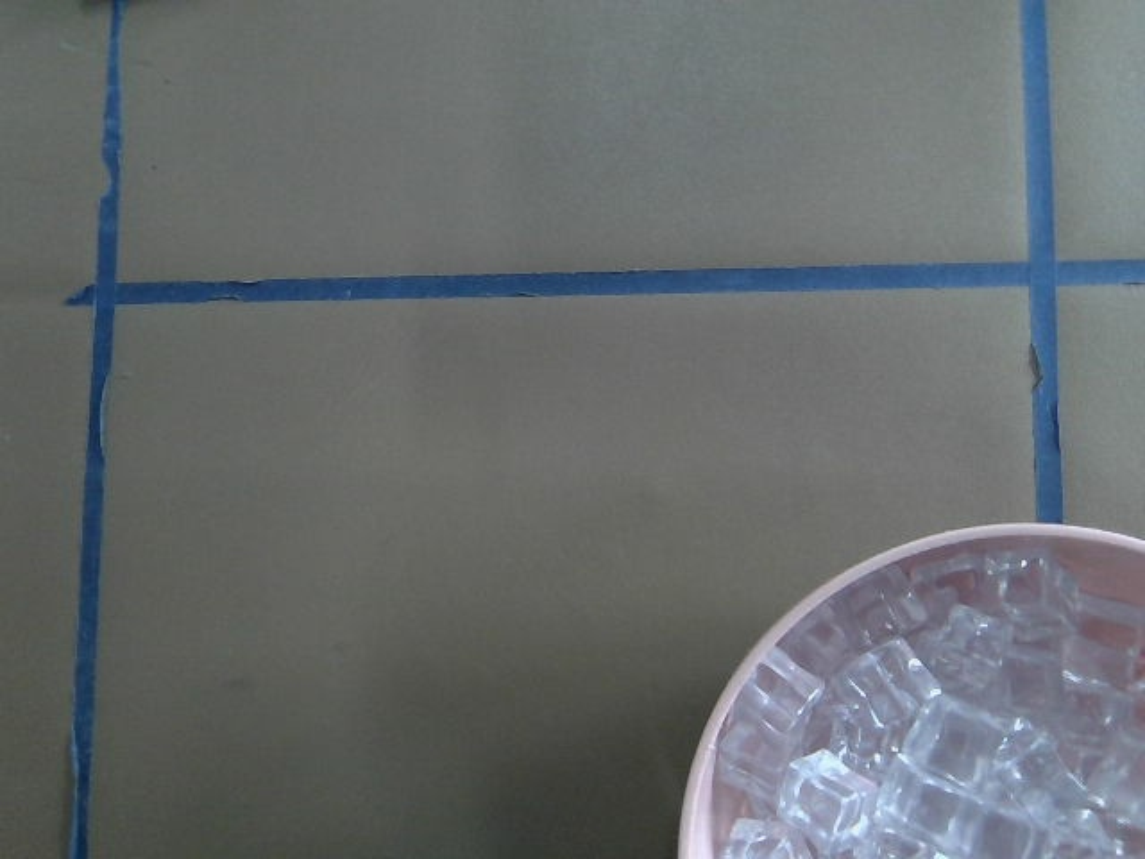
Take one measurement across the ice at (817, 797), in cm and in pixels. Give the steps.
Physical size ≈ 3.0 cm
Edge pixels: (785, 775), (864, 830)
Size in pixels = √((864 - 785)² + (830 - 775)²) = 96 px
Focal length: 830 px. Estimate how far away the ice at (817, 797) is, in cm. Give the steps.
Distance = focal length × physical size / size in pixels = 830 × 3.0 / 96 = 25.9 cm
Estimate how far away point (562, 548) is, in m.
0.348
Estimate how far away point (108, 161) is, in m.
0.381
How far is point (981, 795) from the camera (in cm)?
26.8
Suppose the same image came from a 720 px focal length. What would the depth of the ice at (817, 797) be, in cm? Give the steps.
Distance = focal length × physical size / size in pixels = 720 × 3.0 / 96 = 22.5 cm
